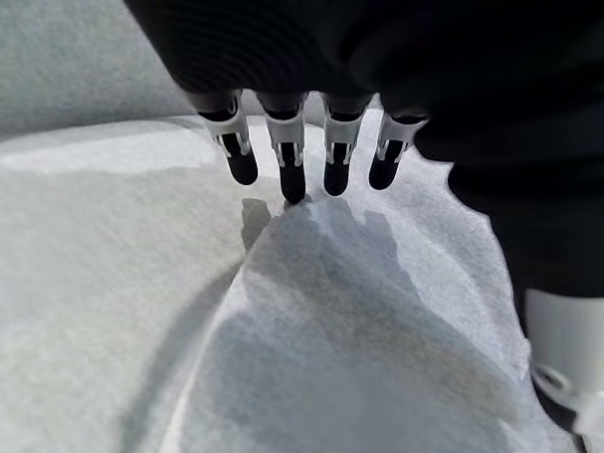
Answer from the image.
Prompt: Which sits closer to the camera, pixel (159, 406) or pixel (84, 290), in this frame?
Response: pixel (159, 406)

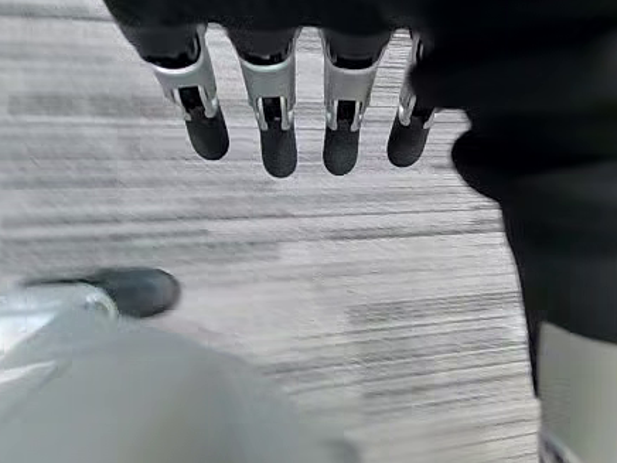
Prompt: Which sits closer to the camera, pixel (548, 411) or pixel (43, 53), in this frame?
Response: pixel (548, 411)

